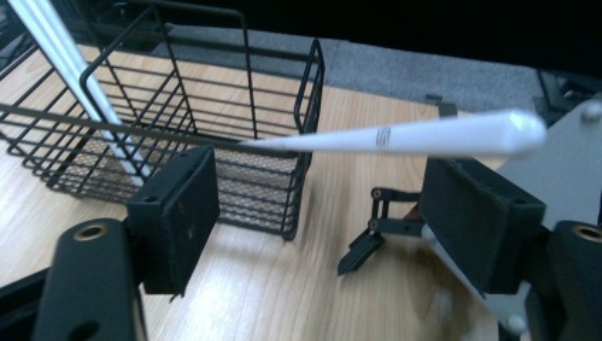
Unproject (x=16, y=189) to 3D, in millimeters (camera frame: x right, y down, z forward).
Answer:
(-259, 17, 279)

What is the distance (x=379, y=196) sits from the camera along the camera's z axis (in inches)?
8.62

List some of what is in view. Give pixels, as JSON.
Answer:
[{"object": "basket", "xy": [178, 121]}]

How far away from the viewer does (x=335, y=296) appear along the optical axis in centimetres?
23.6

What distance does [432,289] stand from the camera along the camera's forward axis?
240mm

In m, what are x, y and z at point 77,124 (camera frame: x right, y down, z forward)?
(-0.116, -0.024, 0.158)

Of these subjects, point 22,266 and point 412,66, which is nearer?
point 22,266

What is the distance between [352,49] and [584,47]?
827 millimetres

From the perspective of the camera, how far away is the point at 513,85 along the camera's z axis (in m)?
1.340

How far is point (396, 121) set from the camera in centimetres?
34.0

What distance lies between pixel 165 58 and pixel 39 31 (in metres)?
0.202

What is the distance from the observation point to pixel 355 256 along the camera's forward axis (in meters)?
0.224

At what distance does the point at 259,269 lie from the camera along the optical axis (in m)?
0.245

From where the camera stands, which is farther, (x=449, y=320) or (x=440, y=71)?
(x=440, y=71)

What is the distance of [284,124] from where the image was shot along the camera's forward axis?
12.99 inches

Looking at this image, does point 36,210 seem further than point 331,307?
Yes

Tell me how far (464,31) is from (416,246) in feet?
3.337

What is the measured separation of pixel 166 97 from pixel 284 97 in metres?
0.135
